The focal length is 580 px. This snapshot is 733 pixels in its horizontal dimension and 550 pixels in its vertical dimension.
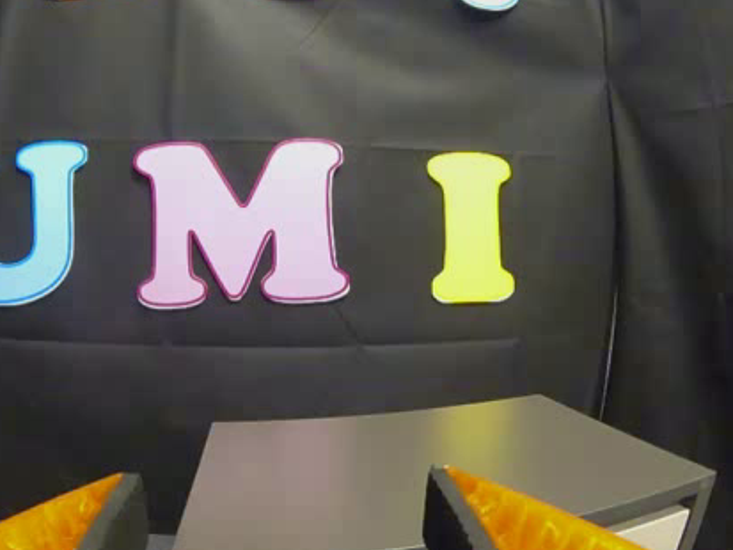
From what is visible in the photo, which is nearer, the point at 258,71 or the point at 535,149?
the point at 258,71

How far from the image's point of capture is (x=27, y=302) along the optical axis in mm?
843

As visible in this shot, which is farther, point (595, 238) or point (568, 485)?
point (595, 238)

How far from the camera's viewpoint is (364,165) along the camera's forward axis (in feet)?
3.20

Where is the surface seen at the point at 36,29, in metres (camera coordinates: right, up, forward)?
(-0.591, 0.516, 0.847)

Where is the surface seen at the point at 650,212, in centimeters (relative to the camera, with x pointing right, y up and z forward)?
(53.8, 12.6, 99.7)

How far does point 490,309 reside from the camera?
40.19 inches

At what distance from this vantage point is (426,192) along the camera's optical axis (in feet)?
3.27

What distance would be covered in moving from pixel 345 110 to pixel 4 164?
606 mm

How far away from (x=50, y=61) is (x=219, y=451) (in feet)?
2.74

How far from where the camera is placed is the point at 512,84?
1036 millimetres

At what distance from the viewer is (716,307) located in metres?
0.85

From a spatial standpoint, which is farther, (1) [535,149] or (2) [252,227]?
(1) [535,149]

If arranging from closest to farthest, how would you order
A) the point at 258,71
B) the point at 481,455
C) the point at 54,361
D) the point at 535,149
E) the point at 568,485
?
the point at 568,485
the point at 481,455
the point at 54,361
the point at 258,71
the point at 535,149

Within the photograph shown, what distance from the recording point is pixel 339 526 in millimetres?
337

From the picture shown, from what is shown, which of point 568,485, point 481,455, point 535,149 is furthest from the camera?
point 535,149

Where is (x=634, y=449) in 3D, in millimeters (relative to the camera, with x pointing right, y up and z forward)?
(229, -168, 433)

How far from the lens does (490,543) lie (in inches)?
4.41

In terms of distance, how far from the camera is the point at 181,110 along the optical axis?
2.987ft

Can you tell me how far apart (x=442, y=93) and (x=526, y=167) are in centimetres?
21.8

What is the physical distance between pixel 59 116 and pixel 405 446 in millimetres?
824

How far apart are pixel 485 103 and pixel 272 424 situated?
2.517 ft

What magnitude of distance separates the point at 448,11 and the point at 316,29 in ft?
0.87
